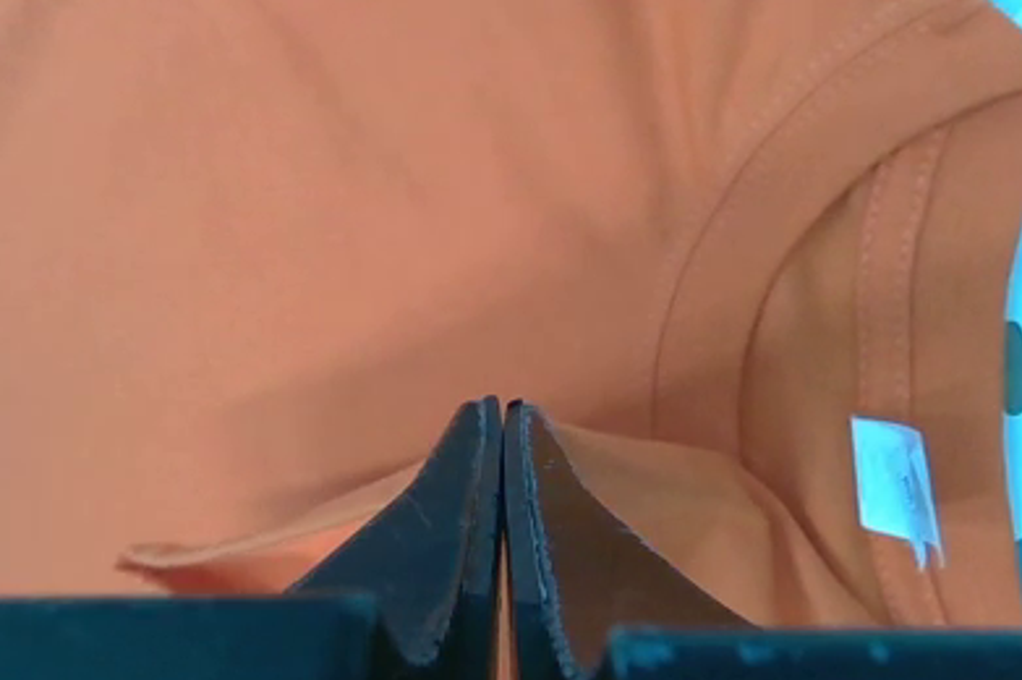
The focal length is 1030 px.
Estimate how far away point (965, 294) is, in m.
0.21
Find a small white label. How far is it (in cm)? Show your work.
Pixel: (895, 485)
Endpoints: (857, 498), (930, 486)
Apparent size = sqrt((930 - 857)^2 + (498 - 486)^2) = 74 px
Physical size ≈ 1.5 cm
Depth = focal length * physical size / apparent size = 1030 * 1.5 / 74 = 20.9 cm
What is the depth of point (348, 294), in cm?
27.7
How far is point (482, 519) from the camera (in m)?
0.10
